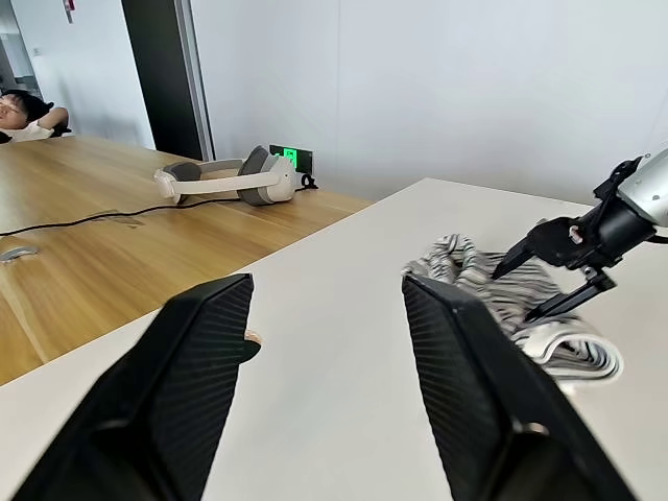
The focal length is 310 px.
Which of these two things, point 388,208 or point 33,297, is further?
point 388,208

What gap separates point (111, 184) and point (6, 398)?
66.6cm

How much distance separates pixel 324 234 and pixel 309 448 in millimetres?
368

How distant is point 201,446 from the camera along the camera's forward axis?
67mm

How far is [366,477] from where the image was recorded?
21.4 centimetres

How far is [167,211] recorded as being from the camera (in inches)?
24.98

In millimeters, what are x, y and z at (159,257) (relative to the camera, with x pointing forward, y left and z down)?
(474, 267, -18)

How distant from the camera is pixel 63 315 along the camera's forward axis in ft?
1.169

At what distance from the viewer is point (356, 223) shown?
1.931 feet

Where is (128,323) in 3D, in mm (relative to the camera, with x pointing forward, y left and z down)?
(349, 230, 59)

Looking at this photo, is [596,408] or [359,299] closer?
[596,408]

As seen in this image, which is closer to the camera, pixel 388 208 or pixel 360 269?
pixel 360 269

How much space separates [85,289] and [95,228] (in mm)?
214

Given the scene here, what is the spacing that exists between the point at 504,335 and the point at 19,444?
0.334 meters

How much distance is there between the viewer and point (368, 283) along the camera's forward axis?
41.3cm

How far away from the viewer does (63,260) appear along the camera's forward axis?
0.463m

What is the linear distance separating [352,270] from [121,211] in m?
0.496

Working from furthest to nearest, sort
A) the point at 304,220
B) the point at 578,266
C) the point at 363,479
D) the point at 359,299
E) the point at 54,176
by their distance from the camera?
the point at 54,176 → the point at 304,220 → the point at 359,299 → the point at 578,266 → the point at 363,479

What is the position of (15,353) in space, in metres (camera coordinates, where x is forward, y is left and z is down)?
(0.307, 0.318, 0.083)

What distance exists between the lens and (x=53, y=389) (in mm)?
268

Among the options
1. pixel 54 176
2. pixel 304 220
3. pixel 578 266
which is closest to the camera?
pixel 578 266

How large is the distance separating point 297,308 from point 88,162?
3.250 ft

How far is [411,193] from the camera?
0.739m
